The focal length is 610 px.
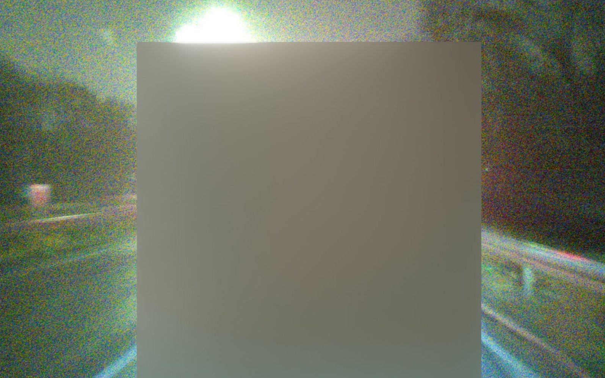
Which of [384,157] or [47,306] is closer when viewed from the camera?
[47,306]

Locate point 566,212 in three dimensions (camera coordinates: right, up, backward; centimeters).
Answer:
(590, -50, -1358)

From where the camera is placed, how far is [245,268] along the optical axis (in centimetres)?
1145

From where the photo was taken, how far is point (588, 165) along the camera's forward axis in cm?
1530

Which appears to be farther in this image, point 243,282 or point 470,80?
point 470,80

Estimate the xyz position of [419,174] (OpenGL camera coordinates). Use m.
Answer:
(4.10, 0.48, -21.29)

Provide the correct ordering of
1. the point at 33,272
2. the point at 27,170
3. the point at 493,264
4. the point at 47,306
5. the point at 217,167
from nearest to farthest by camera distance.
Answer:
1. the point at 47,306
2. the point at 33,272
3. the point at 493,264
4. the point at 217,167
5. the point at 27,170

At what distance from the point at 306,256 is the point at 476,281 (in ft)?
8.97

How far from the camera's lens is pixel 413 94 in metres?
21.3

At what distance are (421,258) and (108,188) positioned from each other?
5475 centimetres

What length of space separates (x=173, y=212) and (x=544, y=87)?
52.9 feet

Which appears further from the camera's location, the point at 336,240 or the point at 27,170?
the point at 27,170

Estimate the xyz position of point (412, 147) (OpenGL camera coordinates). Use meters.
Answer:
(3.84, 1.39, -21.29)

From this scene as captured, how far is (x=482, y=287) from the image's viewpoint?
9.17m

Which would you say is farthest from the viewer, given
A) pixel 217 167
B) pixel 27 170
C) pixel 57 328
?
pixel 27 170

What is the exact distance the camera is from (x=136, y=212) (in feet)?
70.7

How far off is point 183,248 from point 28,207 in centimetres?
2653

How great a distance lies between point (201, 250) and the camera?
49.5 ft

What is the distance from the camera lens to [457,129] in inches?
837

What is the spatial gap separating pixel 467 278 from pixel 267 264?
389 centimetres

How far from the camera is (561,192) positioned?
15.1 meters

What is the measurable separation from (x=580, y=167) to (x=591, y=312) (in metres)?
8.40

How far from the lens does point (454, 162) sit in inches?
836
